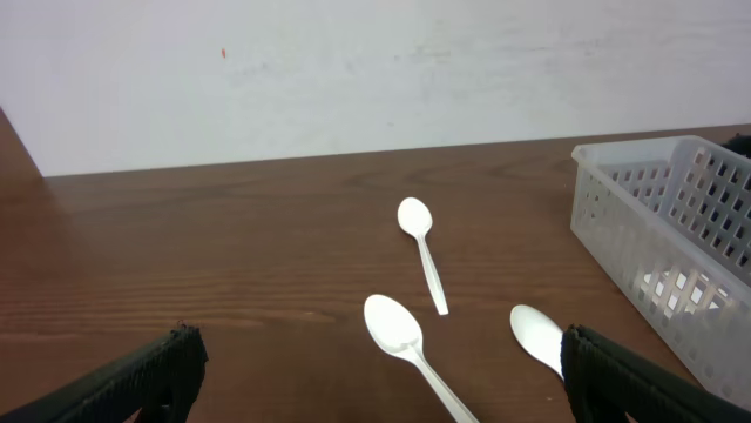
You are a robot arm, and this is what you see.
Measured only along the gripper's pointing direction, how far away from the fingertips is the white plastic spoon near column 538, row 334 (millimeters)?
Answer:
Looks like 147 mm.
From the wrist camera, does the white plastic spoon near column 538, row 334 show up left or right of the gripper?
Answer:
From what I can see, right.
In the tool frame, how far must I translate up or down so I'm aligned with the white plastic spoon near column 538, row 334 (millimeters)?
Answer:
Move 137 mm down.
